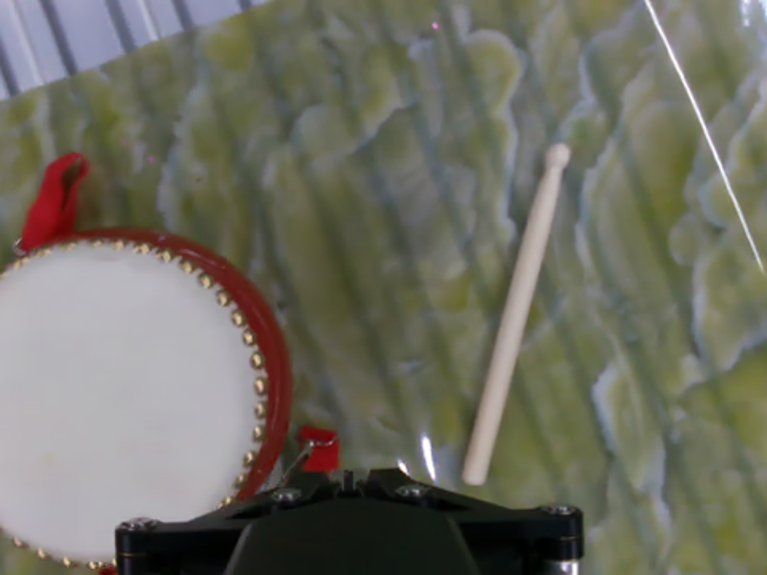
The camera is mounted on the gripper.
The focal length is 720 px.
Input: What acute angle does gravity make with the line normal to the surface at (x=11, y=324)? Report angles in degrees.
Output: 4 deg
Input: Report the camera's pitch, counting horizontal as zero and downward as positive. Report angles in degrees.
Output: 87 deg
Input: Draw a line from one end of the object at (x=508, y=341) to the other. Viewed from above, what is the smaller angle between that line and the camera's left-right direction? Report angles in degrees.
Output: 75 deg
